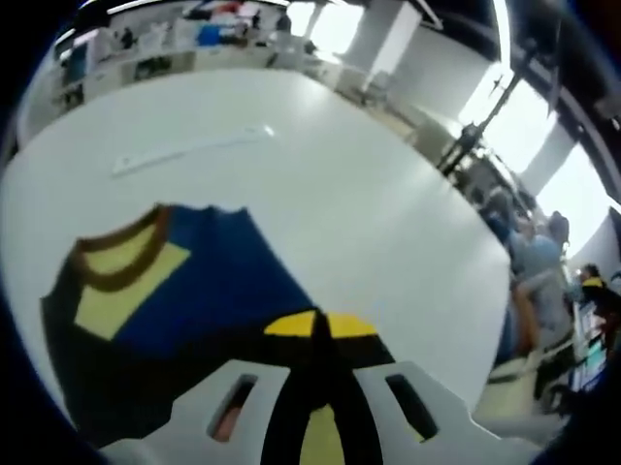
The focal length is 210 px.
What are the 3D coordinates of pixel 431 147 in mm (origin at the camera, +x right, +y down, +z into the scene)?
(1170, -832, 1804)

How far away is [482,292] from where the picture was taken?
0.285 metres

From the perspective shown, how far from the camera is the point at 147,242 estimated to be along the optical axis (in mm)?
157

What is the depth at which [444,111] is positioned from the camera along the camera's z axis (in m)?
3.263

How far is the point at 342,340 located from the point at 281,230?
0.168 m

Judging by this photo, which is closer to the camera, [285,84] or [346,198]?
[346,198]

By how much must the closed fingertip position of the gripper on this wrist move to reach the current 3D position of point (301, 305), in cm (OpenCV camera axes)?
(-1.3, 2.1, 5.5)

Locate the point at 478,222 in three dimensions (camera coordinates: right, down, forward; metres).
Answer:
(0.444, -0.015, 0.447)

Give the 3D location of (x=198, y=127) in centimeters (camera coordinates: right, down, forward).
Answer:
(-22.2, -18.6, 30.3)

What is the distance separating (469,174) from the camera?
1.615 m

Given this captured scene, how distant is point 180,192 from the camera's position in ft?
0.699

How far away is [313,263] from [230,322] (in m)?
0.106

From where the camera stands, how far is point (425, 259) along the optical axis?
283 mm

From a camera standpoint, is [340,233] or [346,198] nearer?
[340,233]

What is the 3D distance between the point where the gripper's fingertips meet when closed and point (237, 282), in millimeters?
87

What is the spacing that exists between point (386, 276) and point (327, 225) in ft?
0.321

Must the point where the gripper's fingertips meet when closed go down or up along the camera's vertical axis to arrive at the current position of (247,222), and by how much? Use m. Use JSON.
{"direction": "up", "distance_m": 0.056}

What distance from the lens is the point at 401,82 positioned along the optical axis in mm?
3516

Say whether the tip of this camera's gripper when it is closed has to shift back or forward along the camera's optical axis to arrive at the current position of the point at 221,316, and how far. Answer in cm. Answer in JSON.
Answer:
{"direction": "forward", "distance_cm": 2.5}

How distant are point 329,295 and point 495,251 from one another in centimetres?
49.6

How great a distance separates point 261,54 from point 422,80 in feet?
11.659

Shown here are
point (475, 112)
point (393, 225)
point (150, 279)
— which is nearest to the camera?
point (150, 279)

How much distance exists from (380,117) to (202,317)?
12.997ft

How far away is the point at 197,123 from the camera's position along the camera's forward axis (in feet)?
1.013

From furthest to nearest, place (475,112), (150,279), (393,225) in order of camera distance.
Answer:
(475,112)
(393,225)
(150,279)

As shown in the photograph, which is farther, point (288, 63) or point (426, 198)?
point (288, 63)

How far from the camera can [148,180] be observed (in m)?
0.204
